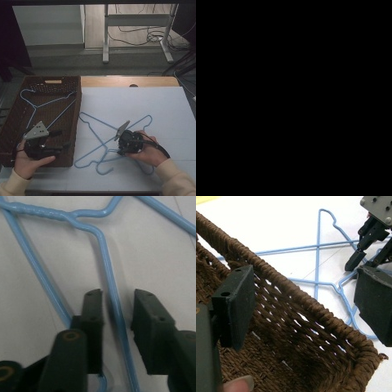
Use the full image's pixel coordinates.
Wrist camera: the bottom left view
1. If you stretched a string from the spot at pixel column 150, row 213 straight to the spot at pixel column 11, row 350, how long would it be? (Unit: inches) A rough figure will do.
Just about 4 in.
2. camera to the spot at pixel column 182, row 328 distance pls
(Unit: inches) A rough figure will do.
About 4 in from the camera.
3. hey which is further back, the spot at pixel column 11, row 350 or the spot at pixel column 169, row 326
The spot at pixel column 11, row 350 is further away.
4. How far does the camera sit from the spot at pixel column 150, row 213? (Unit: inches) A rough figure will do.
The spot at pixel column 150, row 213 sits about 5 in away.
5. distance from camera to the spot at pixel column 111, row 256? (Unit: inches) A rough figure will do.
It's 4 in away.
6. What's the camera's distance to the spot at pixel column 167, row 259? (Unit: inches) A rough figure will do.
Around 4 in.
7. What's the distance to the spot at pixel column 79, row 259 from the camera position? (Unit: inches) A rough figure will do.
Roughly 4 in from the viewpoint.
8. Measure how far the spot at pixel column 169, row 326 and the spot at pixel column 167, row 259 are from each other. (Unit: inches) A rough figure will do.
Approximately 2 in.
